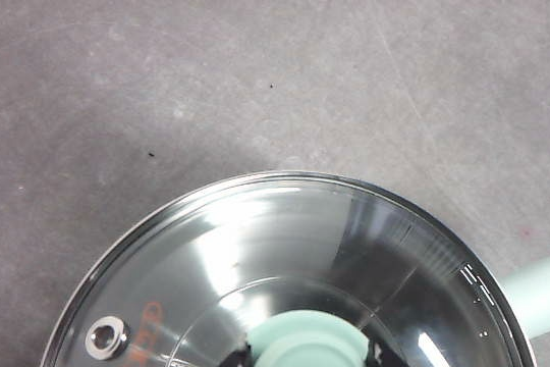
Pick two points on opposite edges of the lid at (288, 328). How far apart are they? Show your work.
Physical size ≈ 14.9 cm
Edge pixels: (56, 326), (521, 332)
Size in pixels = √((521 - 56)² + (332 - 326)²) = 465 px
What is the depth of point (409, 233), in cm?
17.1
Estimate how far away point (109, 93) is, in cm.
33.7
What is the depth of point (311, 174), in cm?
16.7
